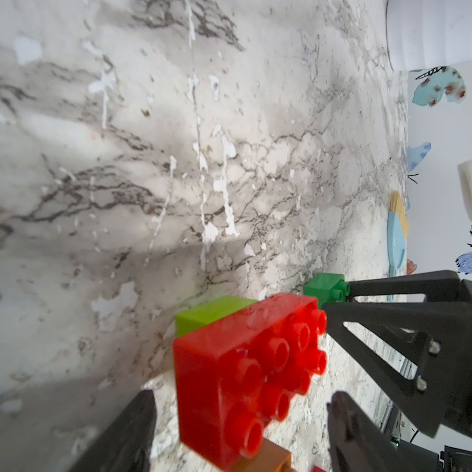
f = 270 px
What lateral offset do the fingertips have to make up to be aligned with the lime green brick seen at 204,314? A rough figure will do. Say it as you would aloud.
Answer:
Left by thirteen millimetres
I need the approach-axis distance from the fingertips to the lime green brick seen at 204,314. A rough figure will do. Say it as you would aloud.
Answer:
Eighteen millimetres
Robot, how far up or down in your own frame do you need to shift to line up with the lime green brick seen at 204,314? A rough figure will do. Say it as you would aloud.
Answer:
Up by twenty-one millimetres
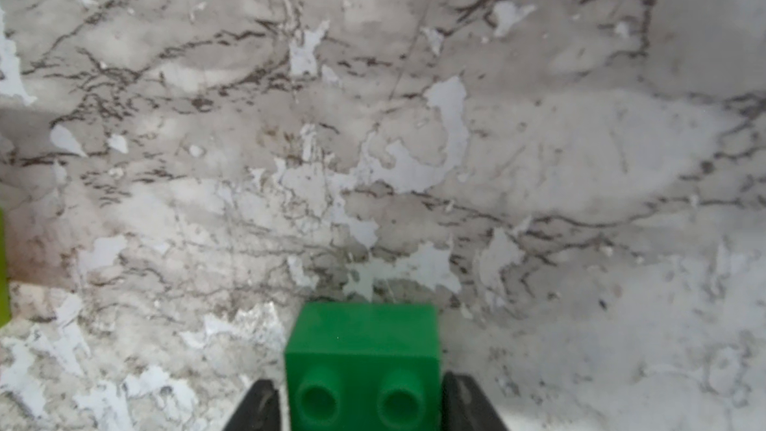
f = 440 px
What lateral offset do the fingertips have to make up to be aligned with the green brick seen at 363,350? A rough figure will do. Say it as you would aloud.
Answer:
Right by two millimetres
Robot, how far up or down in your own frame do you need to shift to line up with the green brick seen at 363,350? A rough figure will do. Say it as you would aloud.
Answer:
Up by nineteen millimetres
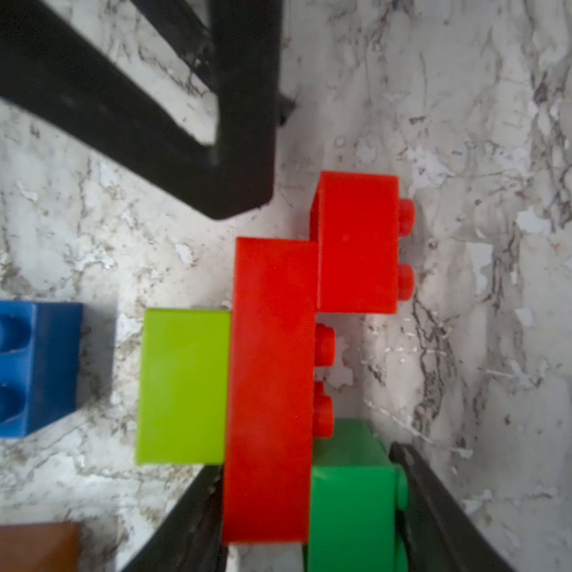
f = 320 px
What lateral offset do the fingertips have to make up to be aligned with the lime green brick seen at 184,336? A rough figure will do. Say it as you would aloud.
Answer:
Left by twenty-eight millimetres
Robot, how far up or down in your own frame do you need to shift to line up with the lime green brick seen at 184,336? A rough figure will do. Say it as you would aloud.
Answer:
Up by forty-six millimetres
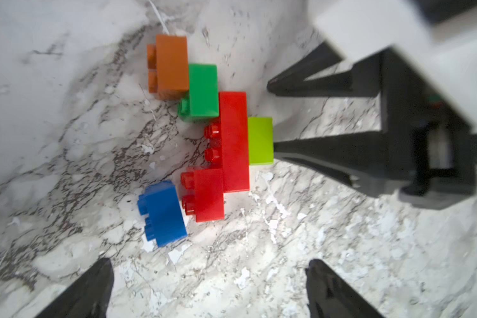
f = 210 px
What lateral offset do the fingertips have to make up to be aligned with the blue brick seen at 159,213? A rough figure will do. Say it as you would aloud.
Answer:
Left by twenty-nine millimetres
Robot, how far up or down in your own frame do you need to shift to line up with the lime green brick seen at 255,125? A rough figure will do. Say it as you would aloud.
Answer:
Up by thirty-three millimetres
